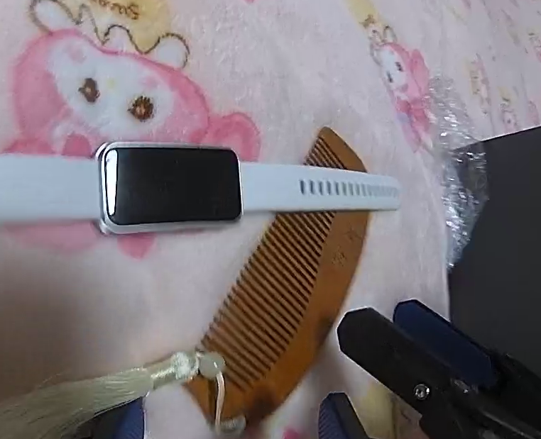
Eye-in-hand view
Check whether the camera can see a white watch. Answer: Yes.
Give a pixel on the pale tassel, and its distance along the optical axis in centimetres. Answer: (61, 418), 8 cm
How far is the spot at (56, 371) from me, looking through this camera? Answer in centimetres. Roughly is fine. Answer: 8 cm.
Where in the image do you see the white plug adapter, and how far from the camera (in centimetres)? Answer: White plug adapter not visible.
